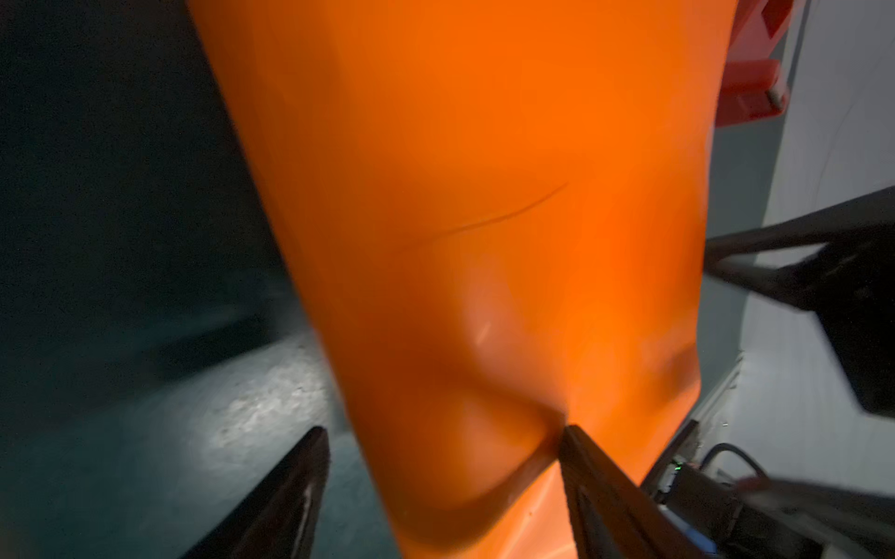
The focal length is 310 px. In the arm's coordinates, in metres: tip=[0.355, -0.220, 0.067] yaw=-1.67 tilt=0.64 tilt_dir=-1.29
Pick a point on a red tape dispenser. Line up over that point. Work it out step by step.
Red tape dispenser: at (755, 71)
Going straight down, the gripper lands at: (444, 449)
Offset right in the picture ≈ 0.209 m
Offset up in the picture ≈ 0.130 m
Picture right, in the arm's axes = (cos(yaw), sin(yaw)) = (cos(-1.67), sin(-1.67)) = (-0.099, -0.995)
Picture up, in the arm's axes = (-sin(yaw), cos(yaw)) = (0.995, -0.099)
Move = offset right * picture right + offset up * picture up = 0.209 * (-0.099, -0.995) + 0.130 * (0.995, -0.099) = (0.109, -0.221) m
Target = tip + move = (0.355, -0.220) + (0.109, -0.221) = (0.464, -0.441) m
Length of the move = sqrt(0.109^2 + (-0.221)^2) = 0.246 m
Lined up before moving (within 0.02 m)? 0.246 >= 0.02, so no
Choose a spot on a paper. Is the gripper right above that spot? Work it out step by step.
Paper: at (485, 218)
Going straight down, the gripper lands at: (444, 449)
Offset right in the picture ≈ -0.003 m
Offset up in the picture ≈ 0.067 m
Picture right, in the arm's axes = (cos(yaw), sin(yaw)) = (cos(-1.67), sin(-1.67)) = (-0.099, -0.995)
Picture up, in the arm's axes = (-sin(yaw), cos(yaw)) = (0.995, -0.099)
Move = offset right * picture right + offset up * picture up = -0.003 * (-0.099, -0.995) + 0.067 * (0.995, -0.099) = (0.067, -0.004) m
Target = tip + move = (0.355, -0.220) + (0.067, -0.004) = (0.422, -0.224) m
Length of the move = sqrt(0.067^2 + (-0.004)^2) = 0.067 m
Lined up (within 0.02 m)? 0.067 >= 0.02, so no
